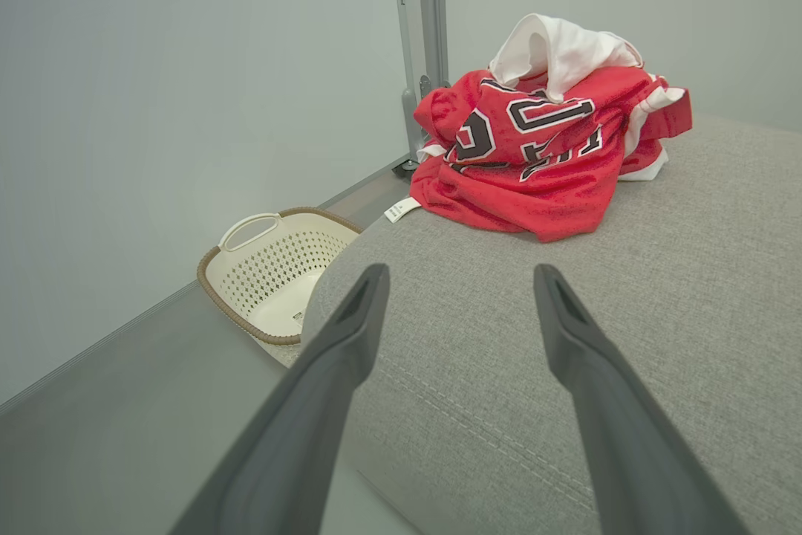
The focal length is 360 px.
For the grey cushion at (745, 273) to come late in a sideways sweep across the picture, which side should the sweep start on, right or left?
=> Left
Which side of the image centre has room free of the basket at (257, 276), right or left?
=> Right
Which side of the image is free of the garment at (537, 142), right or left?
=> Left
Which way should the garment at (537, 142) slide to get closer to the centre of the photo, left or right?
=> Left
